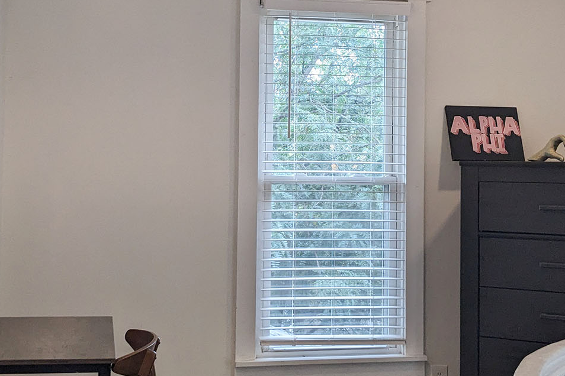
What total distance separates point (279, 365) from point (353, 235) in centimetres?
68

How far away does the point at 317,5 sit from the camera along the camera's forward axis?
3.90 meters

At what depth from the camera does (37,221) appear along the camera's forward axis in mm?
3732

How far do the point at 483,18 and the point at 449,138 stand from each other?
622 mm

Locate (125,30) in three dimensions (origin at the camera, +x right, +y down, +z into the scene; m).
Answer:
(-0.70, -0.70, 3.80)

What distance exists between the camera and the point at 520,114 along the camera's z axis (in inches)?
162

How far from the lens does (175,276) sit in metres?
3.84

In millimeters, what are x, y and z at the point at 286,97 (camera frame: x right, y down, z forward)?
(19, -415, 3899)

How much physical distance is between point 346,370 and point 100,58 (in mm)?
1808

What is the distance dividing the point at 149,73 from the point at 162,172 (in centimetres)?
45

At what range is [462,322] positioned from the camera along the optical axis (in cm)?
375

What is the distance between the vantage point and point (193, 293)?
152 inches

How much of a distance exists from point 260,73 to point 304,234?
77 cm

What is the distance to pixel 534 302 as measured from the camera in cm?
356

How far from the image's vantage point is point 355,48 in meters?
3.96

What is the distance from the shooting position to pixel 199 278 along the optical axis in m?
3.86

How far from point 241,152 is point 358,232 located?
2.18 ft

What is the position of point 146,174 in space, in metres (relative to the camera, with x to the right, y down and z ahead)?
(-0.60, -0.06, 3.82)
